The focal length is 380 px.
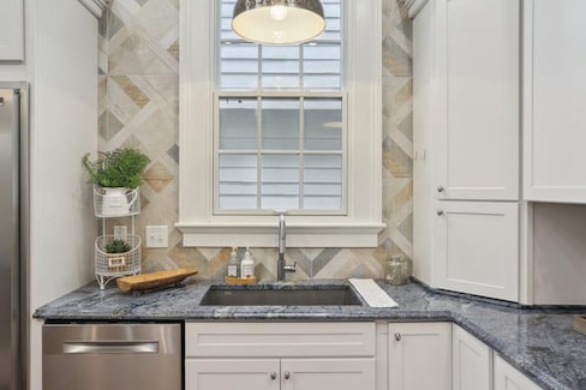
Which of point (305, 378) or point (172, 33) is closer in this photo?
point (305, 378)

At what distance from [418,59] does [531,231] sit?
3.44 feet

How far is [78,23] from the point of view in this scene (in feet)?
6.25

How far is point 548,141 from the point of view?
1.51 meters

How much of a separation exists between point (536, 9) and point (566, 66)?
325mm

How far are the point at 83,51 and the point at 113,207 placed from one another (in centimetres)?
84

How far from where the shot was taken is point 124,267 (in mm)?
1943

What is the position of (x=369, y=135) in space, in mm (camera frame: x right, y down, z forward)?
(432, -343, 2184)

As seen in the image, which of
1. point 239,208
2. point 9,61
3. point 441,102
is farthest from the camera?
point 239,208

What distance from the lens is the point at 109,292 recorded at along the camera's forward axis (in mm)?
1866

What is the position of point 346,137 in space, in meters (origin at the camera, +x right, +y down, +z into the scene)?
(0.31, -0.33, 2.20)

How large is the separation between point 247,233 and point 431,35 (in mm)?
1406

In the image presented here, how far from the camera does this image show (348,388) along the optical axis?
1.64 meters

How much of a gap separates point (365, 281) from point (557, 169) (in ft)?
3.45

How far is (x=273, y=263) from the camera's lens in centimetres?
220

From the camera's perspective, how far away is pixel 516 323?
1.54 metres

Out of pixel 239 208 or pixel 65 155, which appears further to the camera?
pixel 239 208

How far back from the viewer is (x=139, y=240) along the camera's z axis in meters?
2.09

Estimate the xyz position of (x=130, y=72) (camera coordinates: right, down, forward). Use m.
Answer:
(-0.93, -0.70, 2.15)

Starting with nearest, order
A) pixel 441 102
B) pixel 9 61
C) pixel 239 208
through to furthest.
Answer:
1. pixel 9 61
2. pixel 441 102
3. pixel 239 208

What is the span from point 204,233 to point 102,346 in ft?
2.51

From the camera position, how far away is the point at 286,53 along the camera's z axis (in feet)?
7.33

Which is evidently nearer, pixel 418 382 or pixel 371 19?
pixel 418 382
